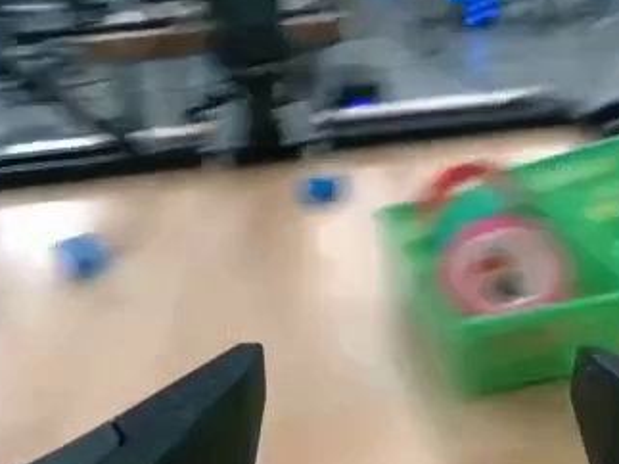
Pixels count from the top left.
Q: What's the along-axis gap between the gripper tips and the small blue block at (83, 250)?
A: 36.5 cm ahead.
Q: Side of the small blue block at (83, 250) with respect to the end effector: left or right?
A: Left, as far as I can tell.
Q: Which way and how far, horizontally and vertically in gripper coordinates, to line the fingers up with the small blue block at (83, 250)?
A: Move the gripper 23.6 cm to the left and 9.9 cm down.
